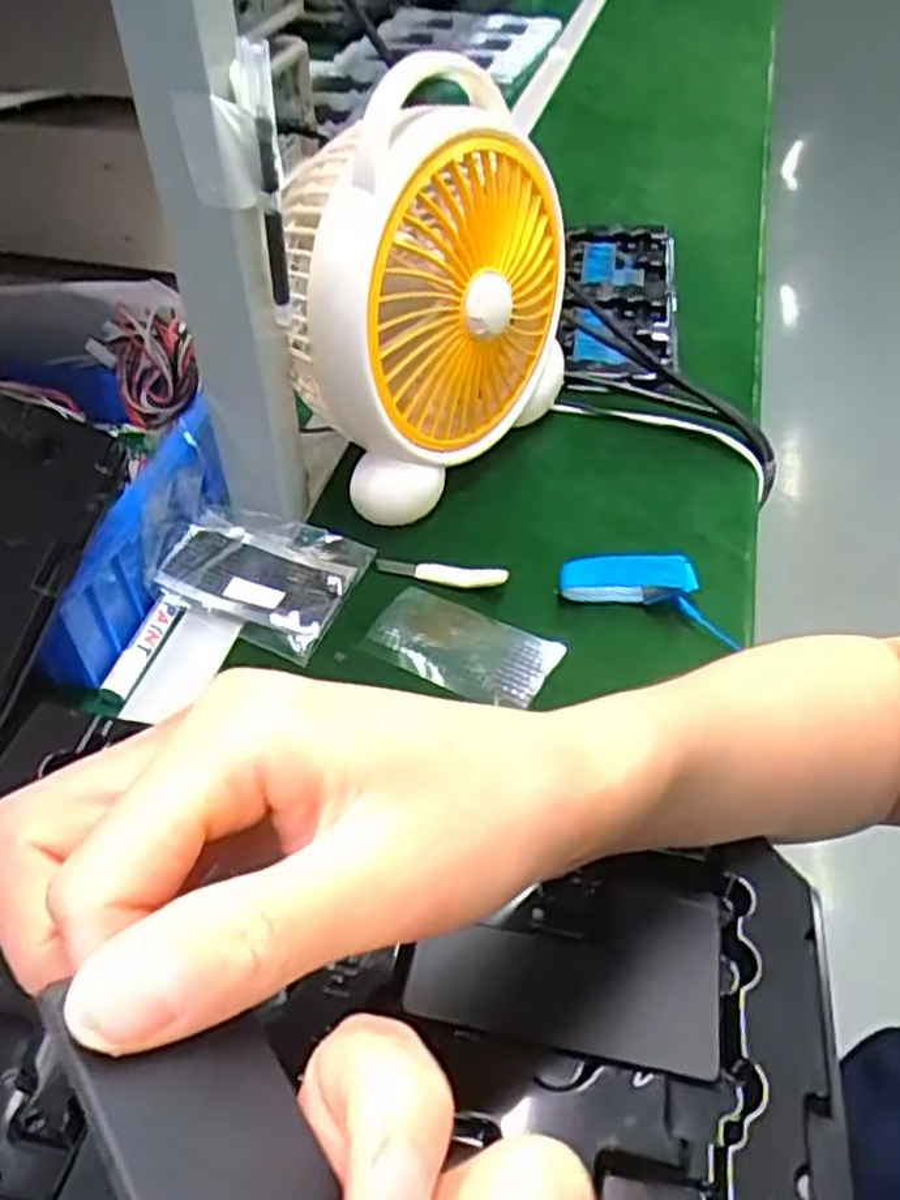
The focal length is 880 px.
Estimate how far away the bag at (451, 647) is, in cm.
52.6
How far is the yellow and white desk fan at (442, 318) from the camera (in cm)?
57.4
